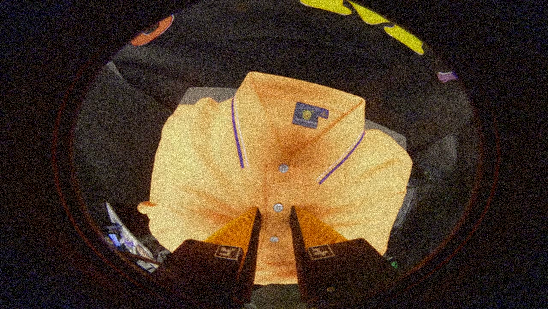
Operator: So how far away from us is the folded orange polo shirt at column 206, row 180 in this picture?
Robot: 12.5 cm
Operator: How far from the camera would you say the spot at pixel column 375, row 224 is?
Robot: 12.2 cm
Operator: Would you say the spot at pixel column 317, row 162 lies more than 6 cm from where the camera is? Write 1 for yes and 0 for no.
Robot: 1
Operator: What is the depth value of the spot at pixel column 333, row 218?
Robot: 12.4 cm
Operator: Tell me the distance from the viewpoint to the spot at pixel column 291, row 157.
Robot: 13.0 cm
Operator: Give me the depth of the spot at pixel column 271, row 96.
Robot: 14.2 cm
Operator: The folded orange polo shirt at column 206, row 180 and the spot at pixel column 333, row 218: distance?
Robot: 14.0 cm
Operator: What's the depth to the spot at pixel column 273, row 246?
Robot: 11.6 cm
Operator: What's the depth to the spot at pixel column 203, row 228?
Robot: 11.6 cm
